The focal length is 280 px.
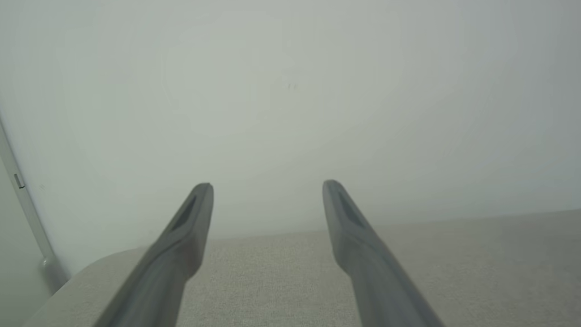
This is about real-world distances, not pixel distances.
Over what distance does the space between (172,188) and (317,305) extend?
0.46m

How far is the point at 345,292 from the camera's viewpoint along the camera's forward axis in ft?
1.11

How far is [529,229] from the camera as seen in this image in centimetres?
44.6

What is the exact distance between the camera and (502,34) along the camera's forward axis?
0.58 metres

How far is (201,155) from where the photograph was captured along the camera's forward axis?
2.054 ft

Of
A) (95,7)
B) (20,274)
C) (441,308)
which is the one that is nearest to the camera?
(441,308)

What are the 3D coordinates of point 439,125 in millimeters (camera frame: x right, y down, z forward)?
(331, -85, 624)

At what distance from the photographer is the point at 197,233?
0.274ft

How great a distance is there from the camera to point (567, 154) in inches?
25.84

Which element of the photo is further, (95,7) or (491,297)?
(95,7)

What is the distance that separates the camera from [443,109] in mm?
615

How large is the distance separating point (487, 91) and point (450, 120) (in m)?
0.10

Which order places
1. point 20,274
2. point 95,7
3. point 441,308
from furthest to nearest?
1. point 20,274
2. point 95,7
3. point 441,308

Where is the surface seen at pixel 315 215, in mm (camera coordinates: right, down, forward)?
(62, 126, 672)

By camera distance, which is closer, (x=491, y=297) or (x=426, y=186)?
(x=491, y=297)

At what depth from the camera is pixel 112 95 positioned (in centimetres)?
58.5

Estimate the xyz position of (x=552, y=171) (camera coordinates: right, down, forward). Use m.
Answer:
(0.637, 0.018, 0.666)

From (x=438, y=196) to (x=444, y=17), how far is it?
1.283ft

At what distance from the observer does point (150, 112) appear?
0.60m

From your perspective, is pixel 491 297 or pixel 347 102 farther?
pixel 347 102

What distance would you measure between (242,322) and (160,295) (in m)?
0.28

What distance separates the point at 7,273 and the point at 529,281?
3.137 ft

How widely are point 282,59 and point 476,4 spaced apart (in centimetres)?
40.6
